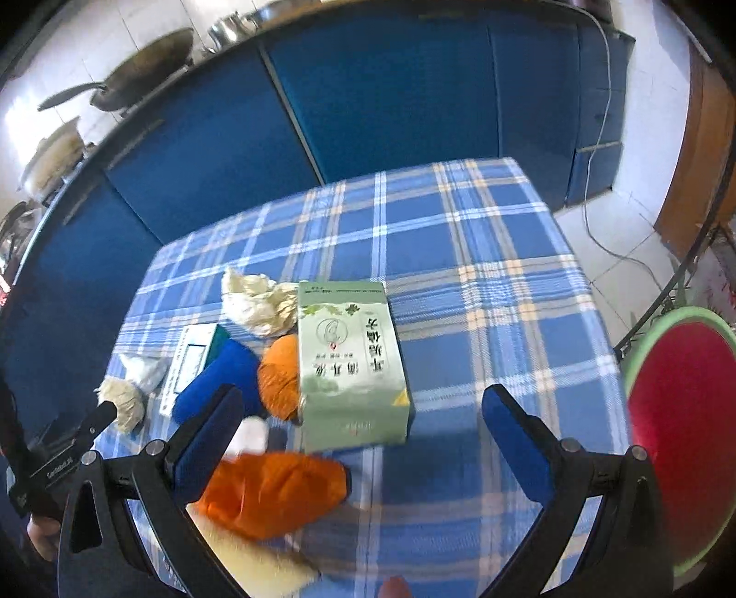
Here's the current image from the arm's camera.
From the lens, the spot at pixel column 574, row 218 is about 88.5 cm away.
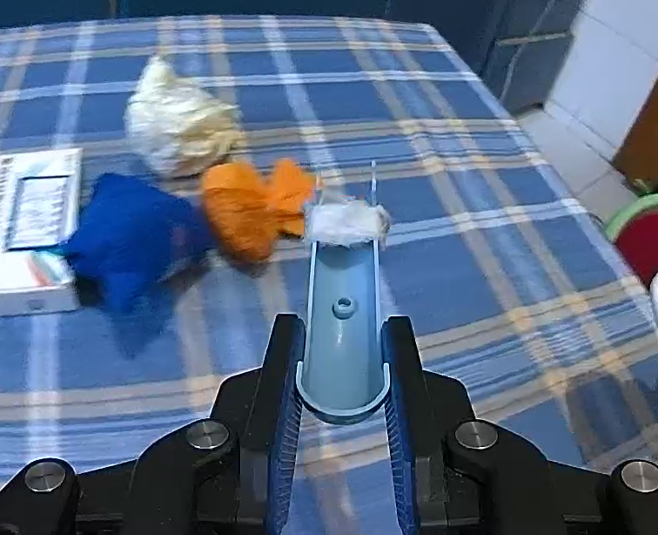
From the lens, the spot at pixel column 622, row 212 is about 37.0 cm away.
